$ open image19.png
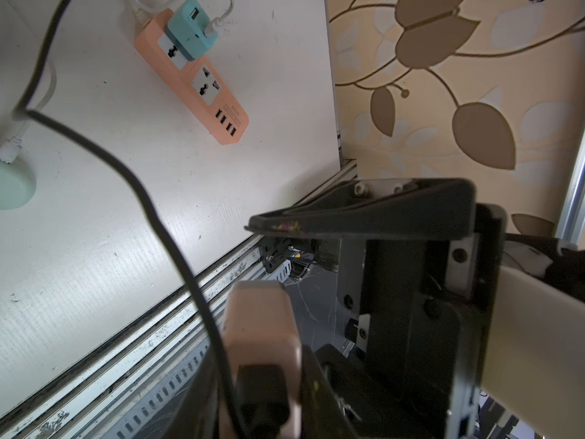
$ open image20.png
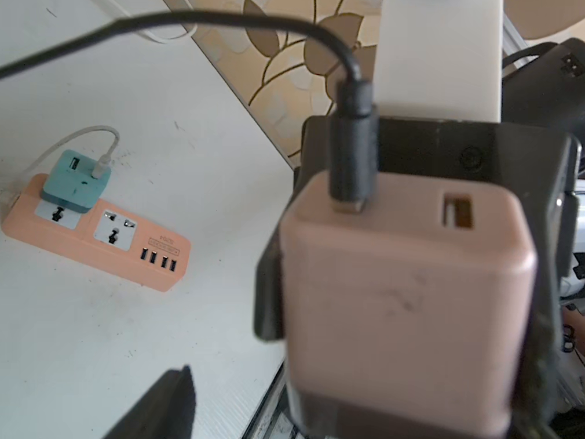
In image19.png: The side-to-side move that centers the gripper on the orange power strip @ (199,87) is eight centimetres to the left.
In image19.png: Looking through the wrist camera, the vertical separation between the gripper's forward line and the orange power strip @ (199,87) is nine centimetres up.
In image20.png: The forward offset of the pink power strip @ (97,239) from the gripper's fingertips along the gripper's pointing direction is twenty-three centimetres.
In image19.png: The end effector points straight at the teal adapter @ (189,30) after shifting seven centimetres to the left and fourteen centimetres up.
